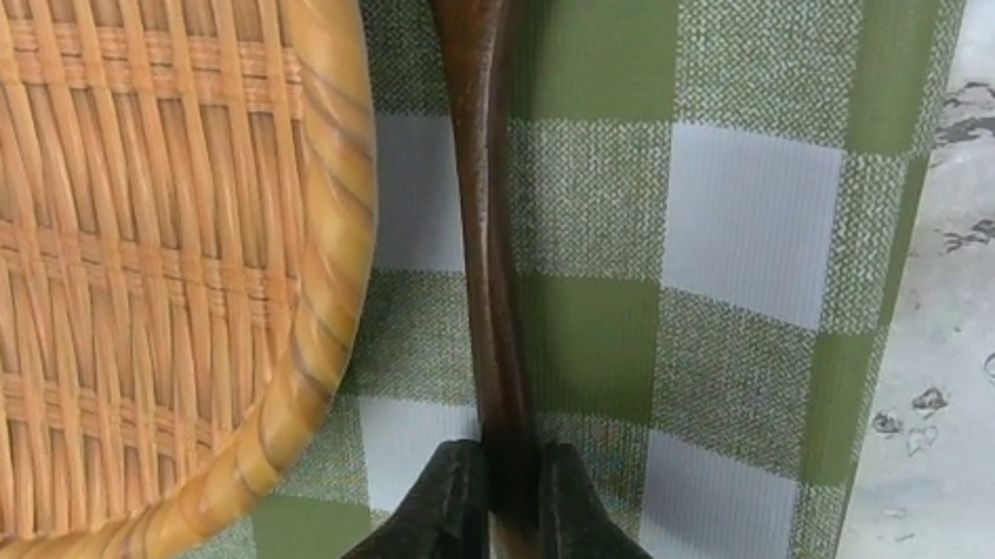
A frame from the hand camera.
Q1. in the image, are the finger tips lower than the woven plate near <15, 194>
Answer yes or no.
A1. yes

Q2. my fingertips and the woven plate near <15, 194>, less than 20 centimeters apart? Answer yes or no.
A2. yes

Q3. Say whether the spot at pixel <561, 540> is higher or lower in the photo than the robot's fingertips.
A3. lower

